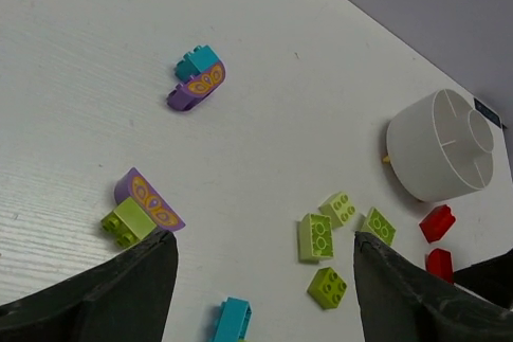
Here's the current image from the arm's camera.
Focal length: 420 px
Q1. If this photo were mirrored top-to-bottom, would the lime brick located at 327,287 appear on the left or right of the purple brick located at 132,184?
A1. right

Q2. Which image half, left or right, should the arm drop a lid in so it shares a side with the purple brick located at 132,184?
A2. left

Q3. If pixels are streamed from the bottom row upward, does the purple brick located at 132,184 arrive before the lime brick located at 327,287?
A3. no

